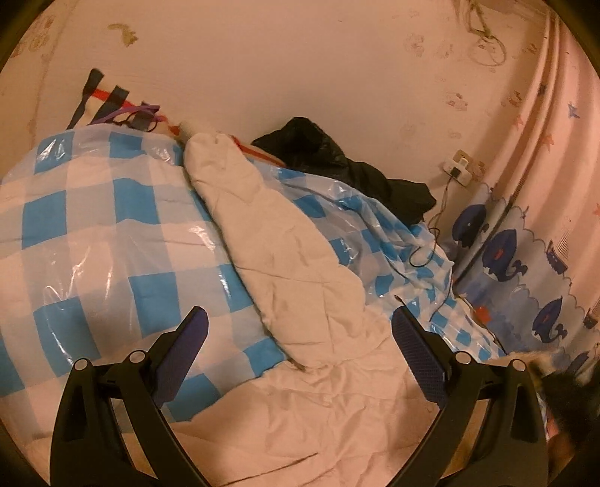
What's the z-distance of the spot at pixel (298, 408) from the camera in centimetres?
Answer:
20.4 cm.
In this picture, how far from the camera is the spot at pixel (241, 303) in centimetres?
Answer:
26.4 cm.
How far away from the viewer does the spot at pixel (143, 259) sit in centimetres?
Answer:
18.0 cm.
